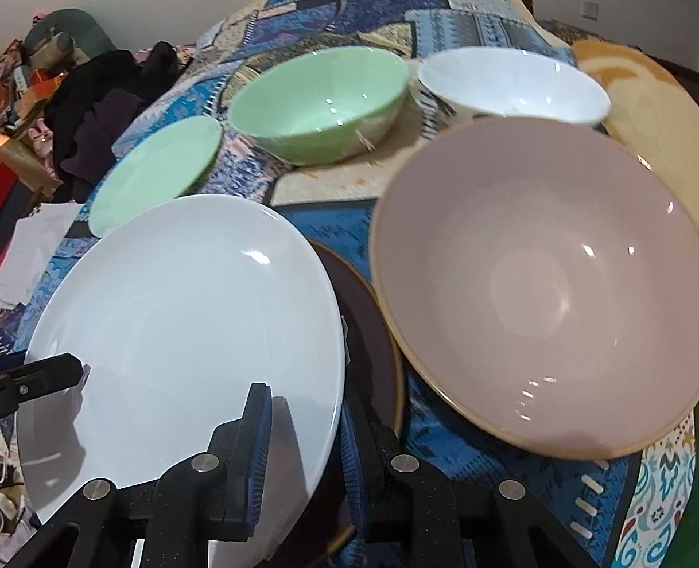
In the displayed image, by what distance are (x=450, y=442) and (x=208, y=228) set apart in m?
0.147

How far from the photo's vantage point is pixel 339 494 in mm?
112

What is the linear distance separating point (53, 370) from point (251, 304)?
0.117m

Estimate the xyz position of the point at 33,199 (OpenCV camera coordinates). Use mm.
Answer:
(-1001, -305, 786)

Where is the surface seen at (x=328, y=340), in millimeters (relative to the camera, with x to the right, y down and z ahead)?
(-7, 19, 118)

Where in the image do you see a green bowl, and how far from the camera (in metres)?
(321, 97), 0.292 metres

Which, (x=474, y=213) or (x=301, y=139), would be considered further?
(x=301, y=139)

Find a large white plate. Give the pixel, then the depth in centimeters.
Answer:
(195,320), 15.5 centimeters

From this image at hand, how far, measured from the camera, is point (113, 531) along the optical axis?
0.154 feet

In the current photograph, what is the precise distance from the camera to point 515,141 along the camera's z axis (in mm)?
157

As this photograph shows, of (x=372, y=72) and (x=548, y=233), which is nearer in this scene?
(x=548, y=233)

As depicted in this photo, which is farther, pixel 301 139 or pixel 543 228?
pixel 301 139

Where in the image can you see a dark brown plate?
(375, 342)

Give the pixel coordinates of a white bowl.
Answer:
(508, 85)

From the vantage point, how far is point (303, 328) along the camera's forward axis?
129mm

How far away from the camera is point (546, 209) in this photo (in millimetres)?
162

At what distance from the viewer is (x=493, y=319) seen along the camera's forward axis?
15.4 centimetres

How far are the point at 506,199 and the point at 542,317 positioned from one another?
0.061m

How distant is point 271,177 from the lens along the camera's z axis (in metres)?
0.253

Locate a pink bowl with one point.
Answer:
(538,297)

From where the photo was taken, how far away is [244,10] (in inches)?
24.82

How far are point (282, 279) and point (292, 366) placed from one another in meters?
0.037
